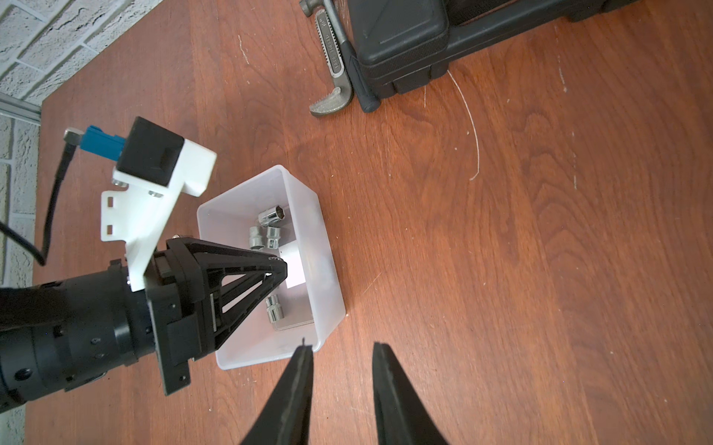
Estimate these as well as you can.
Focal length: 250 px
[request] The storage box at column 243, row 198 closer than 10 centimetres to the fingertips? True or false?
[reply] False.
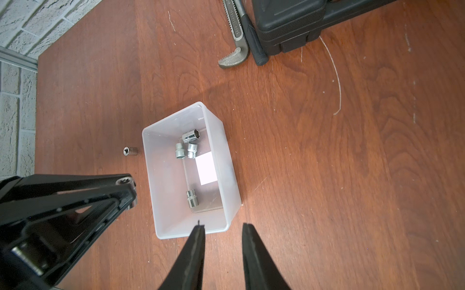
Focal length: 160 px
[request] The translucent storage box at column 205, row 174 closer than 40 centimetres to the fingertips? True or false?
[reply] True.
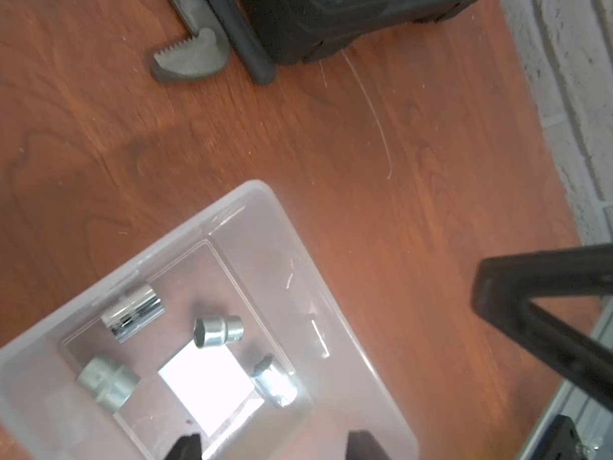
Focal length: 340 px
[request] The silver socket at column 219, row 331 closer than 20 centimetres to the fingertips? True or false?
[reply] True.
